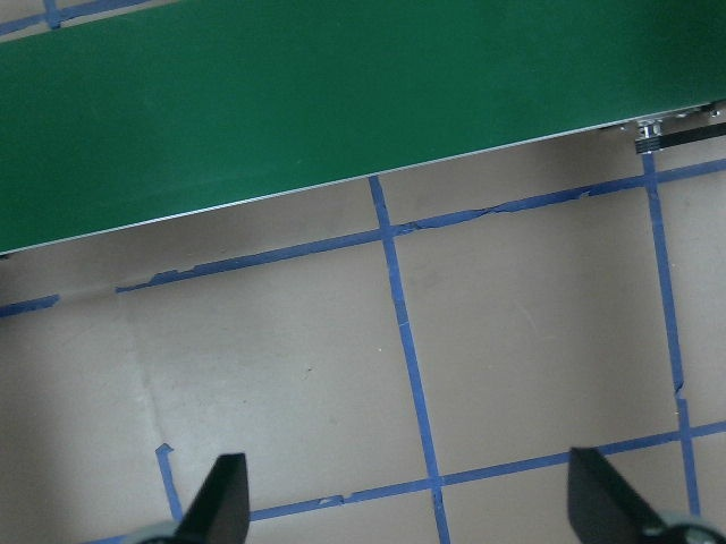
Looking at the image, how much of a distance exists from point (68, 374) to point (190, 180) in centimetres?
23.6

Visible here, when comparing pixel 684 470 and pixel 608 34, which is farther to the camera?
pixel 684 470

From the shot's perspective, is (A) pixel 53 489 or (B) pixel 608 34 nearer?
(B) pixel 608 34

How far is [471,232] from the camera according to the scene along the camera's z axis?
473 mm

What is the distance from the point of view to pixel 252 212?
470 mm

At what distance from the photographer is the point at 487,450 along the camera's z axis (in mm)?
496

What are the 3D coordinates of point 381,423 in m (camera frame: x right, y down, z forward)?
(0.013, 0.143, 0.493)

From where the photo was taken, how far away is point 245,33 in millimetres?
388

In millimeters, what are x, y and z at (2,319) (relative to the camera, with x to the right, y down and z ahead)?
(-336, 44, 481)

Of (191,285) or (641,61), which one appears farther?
(191,285)

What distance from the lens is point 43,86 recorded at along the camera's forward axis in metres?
0.391

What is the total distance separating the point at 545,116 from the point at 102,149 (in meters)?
0.334

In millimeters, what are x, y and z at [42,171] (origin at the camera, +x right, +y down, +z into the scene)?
(-248, -76, 399)

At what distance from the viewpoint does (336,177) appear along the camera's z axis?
1.303 ft

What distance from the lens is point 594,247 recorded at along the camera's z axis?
0.475 metres

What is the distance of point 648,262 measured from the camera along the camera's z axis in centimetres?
47.7

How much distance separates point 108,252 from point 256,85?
211mm

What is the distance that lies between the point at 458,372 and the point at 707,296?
9.37 inches

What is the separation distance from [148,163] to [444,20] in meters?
0.246

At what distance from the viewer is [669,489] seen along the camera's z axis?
501 millimetres

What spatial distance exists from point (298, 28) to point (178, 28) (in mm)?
89
